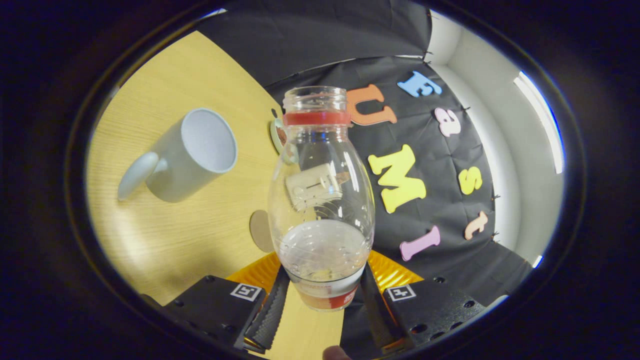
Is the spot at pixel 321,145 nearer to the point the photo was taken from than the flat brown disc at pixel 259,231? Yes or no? Yes
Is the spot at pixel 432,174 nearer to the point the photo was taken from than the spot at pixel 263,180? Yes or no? No
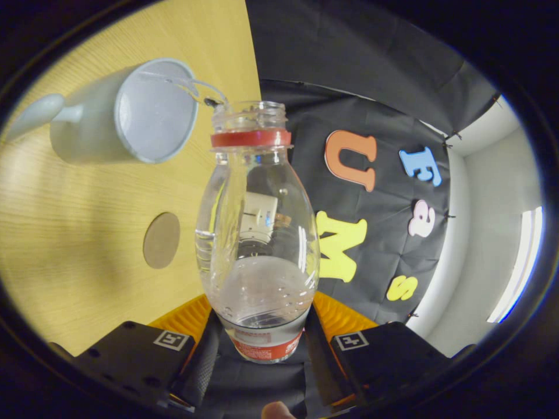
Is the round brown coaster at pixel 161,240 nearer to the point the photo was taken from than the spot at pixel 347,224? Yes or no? Yes
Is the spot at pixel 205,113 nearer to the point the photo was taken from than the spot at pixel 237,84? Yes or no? Yes
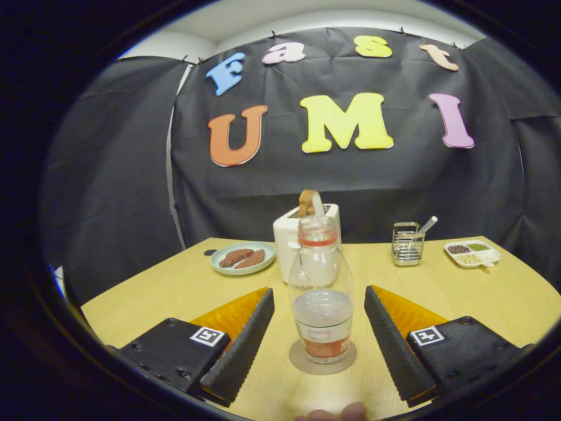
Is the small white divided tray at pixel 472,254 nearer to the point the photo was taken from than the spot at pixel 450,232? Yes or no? Yes
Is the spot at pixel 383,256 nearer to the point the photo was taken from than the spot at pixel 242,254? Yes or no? Yes
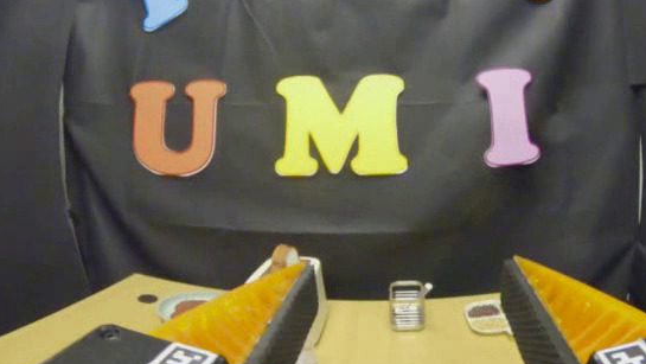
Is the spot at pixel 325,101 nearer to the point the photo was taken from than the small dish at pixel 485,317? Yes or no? No
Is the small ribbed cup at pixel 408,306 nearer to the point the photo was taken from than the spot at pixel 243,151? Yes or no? Yes
